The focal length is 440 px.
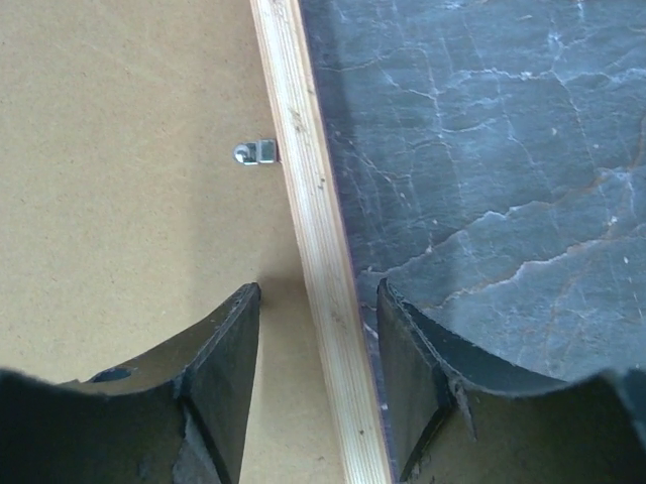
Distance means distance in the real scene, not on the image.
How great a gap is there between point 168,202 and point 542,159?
0.14 m

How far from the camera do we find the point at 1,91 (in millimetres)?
171

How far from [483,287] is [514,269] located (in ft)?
0.04

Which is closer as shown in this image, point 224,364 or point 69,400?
point 69,400

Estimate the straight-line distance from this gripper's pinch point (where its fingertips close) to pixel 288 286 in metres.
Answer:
0.02

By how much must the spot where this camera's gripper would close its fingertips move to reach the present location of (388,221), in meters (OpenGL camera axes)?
(0.025, 0.025, -0.009)

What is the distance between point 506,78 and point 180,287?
0.14 m

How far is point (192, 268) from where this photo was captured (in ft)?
0.54

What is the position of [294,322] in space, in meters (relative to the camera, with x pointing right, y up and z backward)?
(-0.011, -0.030, -0.161)

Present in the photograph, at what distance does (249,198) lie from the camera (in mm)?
163

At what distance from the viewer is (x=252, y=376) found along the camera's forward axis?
12.7cm

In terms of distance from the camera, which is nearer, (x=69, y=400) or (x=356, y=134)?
(x=69, y=400)

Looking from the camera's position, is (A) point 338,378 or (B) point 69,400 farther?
(A) point 338,378

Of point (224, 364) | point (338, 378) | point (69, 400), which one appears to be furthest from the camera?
point (338, 378)

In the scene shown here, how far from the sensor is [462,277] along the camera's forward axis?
0.512ft

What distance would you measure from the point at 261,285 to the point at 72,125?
0.10 m

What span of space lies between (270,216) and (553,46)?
0.12m

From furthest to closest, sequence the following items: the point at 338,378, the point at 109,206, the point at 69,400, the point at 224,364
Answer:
the point at 109,206 → the point at 338,378 → the point at 224,364 → the point at 69,400

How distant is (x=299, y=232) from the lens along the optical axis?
0.15 m

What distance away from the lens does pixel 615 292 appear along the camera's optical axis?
15.1cm

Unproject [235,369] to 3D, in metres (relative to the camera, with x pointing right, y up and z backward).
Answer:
(-0.021, -0.031, -0.104)

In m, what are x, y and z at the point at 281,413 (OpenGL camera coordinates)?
(-0.016, -0.065, -0.164)

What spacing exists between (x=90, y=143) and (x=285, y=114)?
8.0 centimetres

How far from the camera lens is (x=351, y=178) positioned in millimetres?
160

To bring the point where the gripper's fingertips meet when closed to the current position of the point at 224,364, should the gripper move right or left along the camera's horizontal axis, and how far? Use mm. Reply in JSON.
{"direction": "left", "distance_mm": 19}

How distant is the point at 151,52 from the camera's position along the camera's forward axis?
16.5 cm

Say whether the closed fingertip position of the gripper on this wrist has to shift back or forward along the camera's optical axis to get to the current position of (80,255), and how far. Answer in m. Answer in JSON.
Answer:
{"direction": "forward", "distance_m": 0.021}
